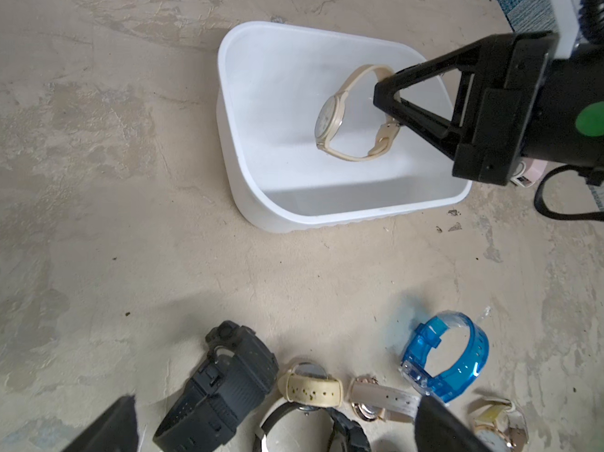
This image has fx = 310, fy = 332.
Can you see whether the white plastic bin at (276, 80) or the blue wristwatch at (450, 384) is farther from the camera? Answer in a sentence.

Checking the white plastic bin at (276, 80) against the blue wristwatch at (450, 384), the farther from the camera turns out to be the white plastic bin.

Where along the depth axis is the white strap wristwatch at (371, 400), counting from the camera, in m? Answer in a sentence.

The range from the camera to the white strap wristwatch at (371, 400) is 0.227 metres.

